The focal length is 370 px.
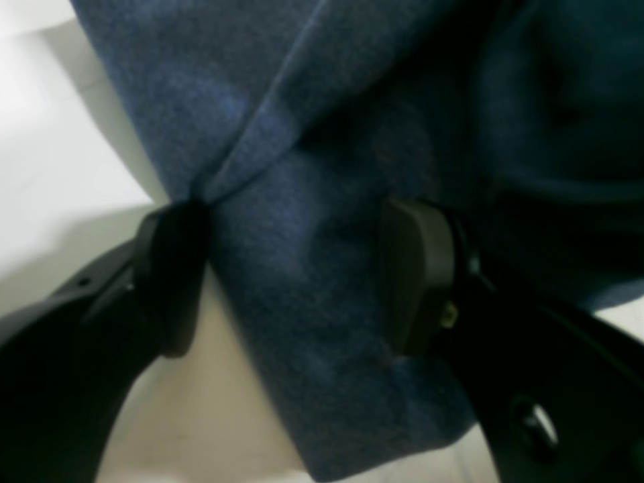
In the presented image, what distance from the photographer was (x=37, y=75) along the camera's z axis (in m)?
0.116

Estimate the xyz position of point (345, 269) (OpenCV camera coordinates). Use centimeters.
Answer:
(0.7, 0.9, 11.2)

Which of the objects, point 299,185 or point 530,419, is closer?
point 530,419

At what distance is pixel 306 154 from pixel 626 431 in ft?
0.323

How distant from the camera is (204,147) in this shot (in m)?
0.105

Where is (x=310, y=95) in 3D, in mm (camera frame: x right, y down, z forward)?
(-4, -44, 111)

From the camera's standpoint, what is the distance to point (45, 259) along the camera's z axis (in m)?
0.116

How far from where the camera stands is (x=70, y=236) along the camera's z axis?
0.119 meters

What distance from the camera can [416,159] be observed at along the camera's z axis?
0.126m

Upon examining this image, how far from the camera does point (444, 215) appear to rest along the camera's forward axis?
82 mm

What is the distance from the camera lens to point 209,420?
0.128m

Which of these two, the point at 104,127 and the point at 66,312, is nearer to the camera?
the point at 66,312

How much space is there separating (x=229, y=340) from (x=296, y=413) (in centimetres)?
3.6

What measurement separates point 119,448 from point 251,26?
146mm

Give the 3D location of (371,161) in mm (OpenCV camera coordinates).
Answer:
(16, -27, 123)

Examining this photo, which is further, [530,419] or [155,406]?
[155,406]

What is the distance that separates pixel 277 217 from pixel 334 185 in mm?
22

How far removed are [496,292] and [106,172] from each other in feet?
0.408

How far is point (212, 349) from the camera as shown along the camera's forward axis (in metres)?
0.128

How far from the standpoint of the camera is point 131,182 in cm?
12.5
